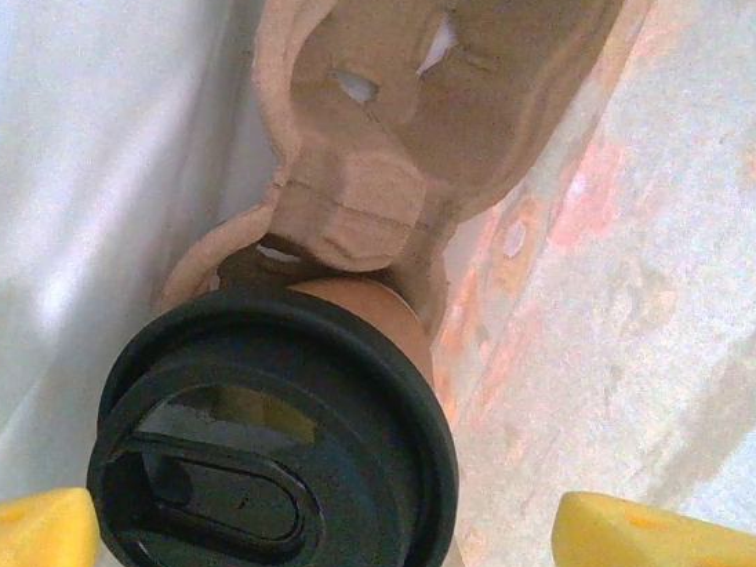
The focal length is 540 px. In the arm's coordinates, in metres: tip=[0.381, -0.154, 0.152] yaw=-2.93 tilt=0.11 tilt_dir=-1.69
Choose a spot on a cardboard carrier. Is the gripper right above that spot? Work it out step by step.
Cardboard carrier: at (386, 142)
Where the gripper would land: (321, 470)
Gap right in the image: about 0.022 m
Gap up in the image: about 0.057 m
Image right, in the arm's axes = (cos(yaw), sin(yaw)) = (cos(-2.93), sin(-2.93)) = (-0.978, -0.210)
Image up, in the arm's axes = (-sin(yaw), cos(yaw)) = (0.210, -0.978)
Move = gap right * image right + gap up * image up = 0.022 * (-0.978, -0.210) + 0.057 * (0.210, -0.978) = (-0.010, -0.060) m
New position = tip + move = (0.381, -0.154) + (-0.010, -0.060) = (0.371, -0.214) m
Distance to move = sqrt((-0.010)^2 + (-0.060)^2) = 0.061 m
Lined up (within 0.02 m)? 0.061 >= 0.02, so no
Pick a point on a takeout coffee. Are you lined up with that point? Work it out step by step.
Takeout coffee: at (273, 473)
Where the gripper would land: (321, 470)
Gap right in the image: about -0.010 m
Gap up in the image: about -0.003 m
Image right, in the arm's axes = (cos(yaw), sin(yaw)) = (cos(-2.93), sin(-2.93)) = (-0.978, -0.210)
Image up, in the arm's axes = (-sin(yaw), cos(yaw)) = (0.210, -0.978)
Move = gap right * image right + gap up * image up = -0.010 * (-0.978, -0.210) + (-0.003) * (0.210, -0.978) = (0.009, 0.005) m
New position = tip + move = (0.381, -0.154) + (0.009, 0.005) = (0.390, -0.149) m
Distance to move = sqrt(0.009^2 + 0.005^2) = 0.010 m
Lined up (within 0.02 m)? 0.010 < 0.02, so yes
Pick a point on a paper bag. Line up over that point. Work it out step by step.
Paper bag: at (82, 199)
Where the gripper would land: (321, 470)
Gap right in the image: about -0.090 m
Gap up in the image: about 0.035 m
Image right, in the arm's axes = (cos(yaw), sin(yaw)) = (cos(-2.93), sin(-2.93)) = (-0.978, -0.210)
Image up, in the arm's axes = (-sin(yaw), cos(yaw)) = (0.210, -0.978)
Move = gap right * image right + gap up * image up = -0.090 * (-0.978, -0.210) + 0.035 * (0.210, -0.978) = (0.095, -0.015) m
New position = tip + move = (0.381, -0.154) + (0.095, -0.015) = (0.476, -0.169) m
Distance to move = sqrt(0.095^2 + (-0.015)^2) = 0.096 m
Lined up to begin with (within 0.02 m)? 0.096 >= 0.02, so no
